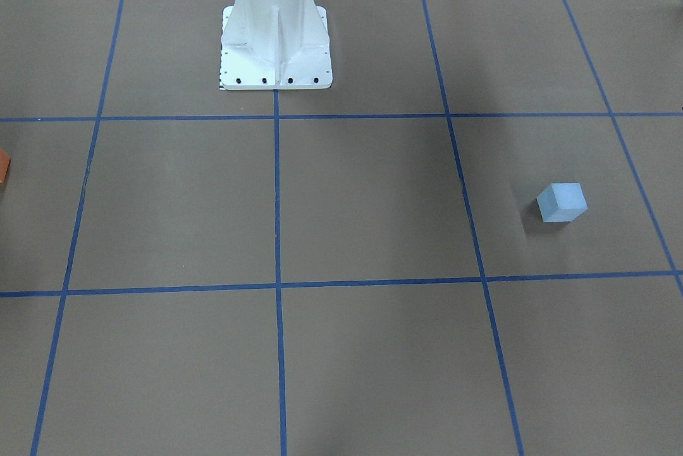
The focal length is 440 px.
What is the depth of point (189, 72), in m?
1.033
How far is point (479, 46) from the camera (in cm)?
112.0
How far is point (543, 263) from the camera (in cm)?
87.9
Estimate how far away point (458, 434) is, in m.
0.743
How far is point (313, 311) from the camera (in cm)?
81.6
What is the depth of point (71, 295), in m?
0.810
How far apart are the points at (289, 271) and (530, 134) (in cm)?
65.3
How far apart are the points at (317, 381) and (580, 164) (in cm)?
75.8
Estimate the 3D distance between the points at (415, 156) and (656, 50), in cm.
75.5
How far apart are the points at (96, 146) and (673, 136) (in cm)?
131.7
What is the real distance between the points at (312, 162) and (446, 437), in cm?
58.9
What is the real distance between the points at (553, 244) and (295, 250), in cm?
53.3
